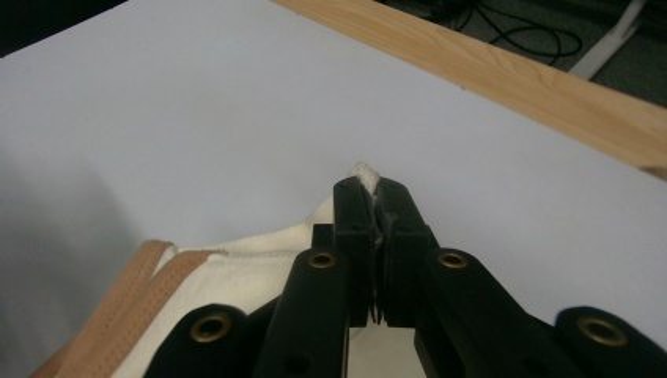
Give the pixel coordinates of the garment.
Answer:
(236, 292)

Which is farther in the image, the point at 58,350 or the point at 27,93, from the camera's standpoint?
the point at 27,93

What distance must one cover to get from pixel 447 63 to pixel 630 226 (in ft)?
0.667

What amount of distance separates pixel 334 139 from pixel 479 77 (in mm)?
160

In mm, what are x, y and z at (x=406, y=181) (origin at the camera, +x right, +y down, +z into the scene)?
(48, -4, 223)

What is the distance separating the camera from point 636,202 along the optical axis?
0.202 metres

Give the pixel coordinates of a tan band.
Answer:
(126,307)

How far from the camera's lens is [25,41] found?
39.4 cm

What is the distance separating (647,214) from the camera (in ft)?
0.644

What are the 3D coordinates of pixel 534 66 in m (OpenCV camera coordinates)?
(0.186, -0.112, 0.313)

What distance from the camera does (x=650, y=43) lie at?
4.132 ft

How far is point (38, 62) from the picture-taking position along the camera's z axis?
351mm

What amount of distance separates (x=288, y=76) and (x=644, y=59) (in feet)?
4.973

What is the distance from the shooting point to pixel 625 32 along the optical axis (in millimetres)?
1221

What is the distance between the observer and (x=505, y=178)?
0.218m

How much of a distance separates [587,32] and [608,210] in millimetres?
1548

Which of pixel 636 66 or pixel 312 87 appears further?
pixel 636 66

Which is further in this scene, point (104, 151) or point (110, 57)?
point (110, 57)

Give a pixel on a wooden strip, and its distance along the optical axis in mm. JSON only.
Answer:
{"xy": [504, 71], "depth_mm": 314}

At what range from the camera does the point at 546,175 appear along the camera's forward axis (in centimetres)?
21.7
